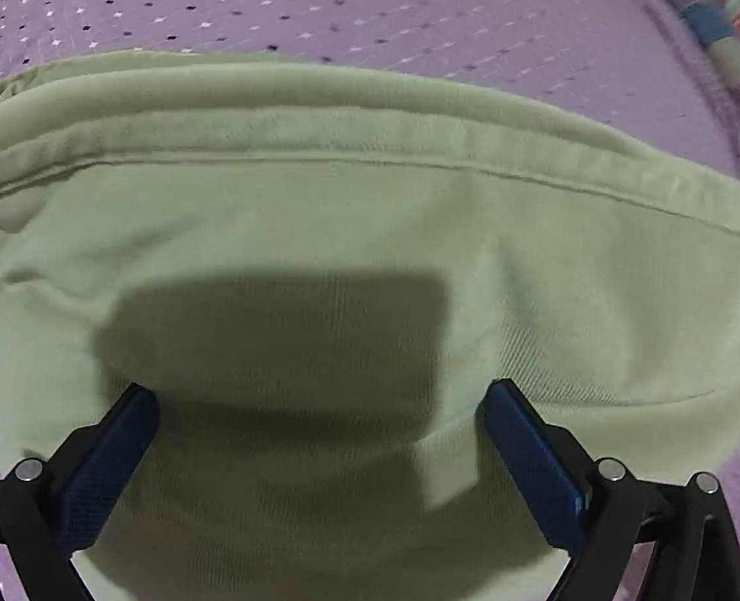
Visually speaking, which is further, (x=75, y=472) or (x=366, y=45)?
(x=366, y=45)

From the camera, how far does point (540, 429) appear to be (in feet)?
0.30

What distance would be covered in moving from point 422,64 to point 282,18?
0.16 metres

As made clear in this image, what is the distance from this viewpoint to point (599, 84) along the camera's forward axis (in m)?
0.50

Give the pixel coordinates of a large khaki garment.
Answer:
(319, 222)

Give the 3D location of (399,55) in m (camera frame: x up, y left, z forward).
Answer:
(0.259, -0.039, 0.371)

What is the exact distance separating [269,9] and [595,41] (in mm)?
620

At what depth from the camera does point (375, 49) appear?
36.4 centimetres

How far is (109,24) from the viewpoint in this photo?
283mm

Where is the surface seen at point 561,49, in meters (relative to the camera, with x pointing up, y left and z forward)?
(0.389, -0.323, 0.496)

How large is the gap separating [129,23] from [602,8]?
103.3 centimetres

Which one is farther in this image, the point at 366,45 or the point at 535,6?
the point at 535,6

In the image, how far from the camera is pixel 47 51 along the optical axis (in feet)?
0.83

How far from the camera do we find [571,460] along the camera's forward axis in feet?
0.26

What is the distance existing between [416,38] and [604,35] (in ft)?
1.83

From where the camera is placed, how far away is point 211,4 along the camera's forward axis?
1.064ft

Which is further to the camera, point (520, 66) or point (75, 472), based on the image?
point (520, 66)

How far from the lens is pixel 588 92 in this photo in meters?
0.47
